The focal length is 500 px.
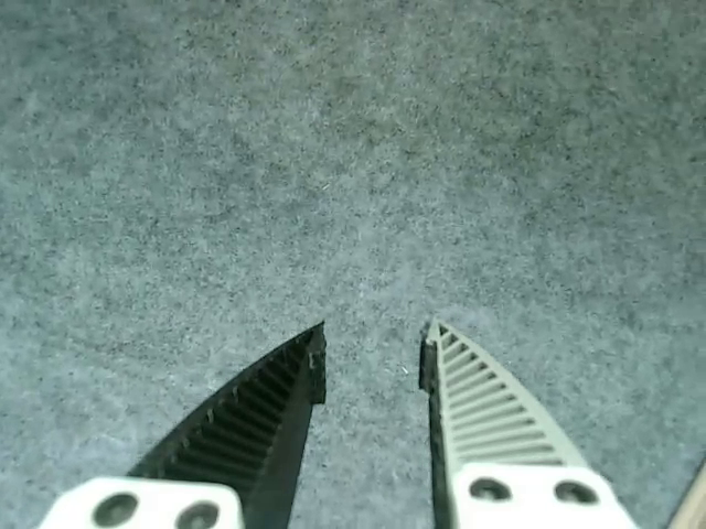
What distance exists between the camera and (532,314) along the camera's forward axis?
181mm

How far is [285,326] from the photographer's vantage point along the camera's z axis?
0.178 meters

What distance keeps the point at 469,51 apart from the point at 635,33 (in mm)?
67

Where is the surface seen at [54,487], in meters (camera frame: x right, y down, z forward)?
(-0.103, 0.077, 0.171)

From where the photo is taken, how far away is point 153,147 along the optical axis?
183mm

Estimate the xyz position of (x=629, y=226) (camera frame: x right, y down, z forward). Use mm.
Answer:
(102, -14, 186)

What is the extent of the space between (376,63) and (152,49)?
84 mm

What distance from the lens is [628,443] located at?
178 mm

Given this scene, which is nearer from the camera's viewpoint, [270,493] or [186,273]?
[270,493]

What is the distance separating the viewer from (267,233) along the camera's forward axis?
0.181 m

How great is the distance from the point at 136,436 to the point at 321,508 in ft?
0.226

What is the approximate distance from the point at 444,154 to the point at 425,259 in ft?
0.131

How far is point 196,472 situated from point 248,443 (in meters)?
0.011

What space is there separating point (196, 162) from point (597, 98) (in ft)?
0.501

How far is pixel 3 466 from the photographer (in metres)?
0.171

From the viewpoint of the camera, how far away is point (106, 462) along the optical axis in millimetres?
172

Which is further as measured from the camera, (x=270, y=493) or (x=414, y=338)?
(x=414, y=338)

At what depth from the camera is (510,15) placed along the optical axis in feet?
0.633

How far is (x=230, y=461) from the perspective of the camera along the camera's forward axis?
84 millimetres

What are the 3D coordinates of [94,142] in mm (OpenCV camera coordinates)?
(-95, -44, 183)
